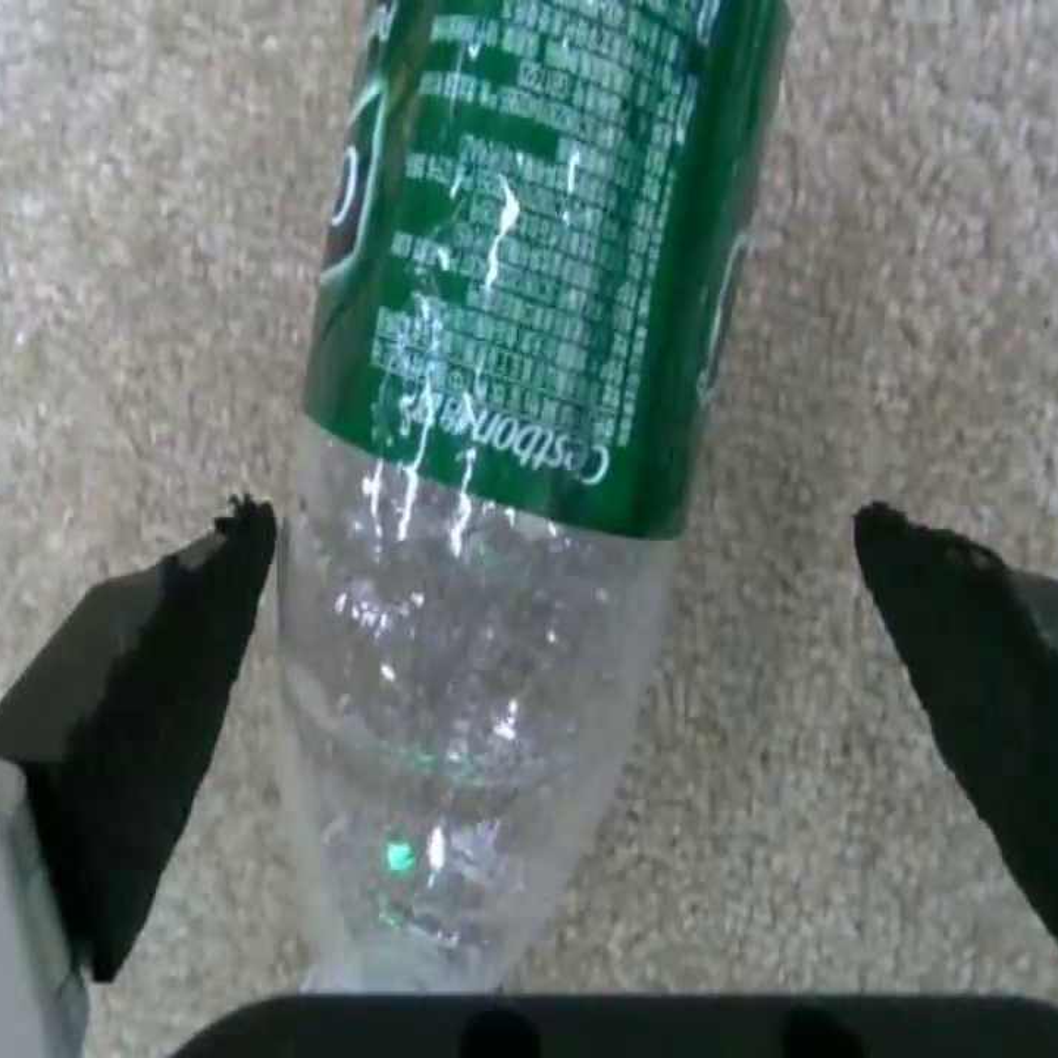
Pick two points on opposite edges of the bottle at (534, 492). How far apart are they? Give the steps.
Actual size ≈ 5.5 cm
Edges: (298, 450), (684, 520)
Apparent size = √((684 - 298)² + (520 - 450)²) = 392 px
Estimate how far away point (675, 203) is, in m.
0.087
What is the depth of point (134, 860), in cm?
8.3
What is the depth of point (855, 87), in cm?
13.3
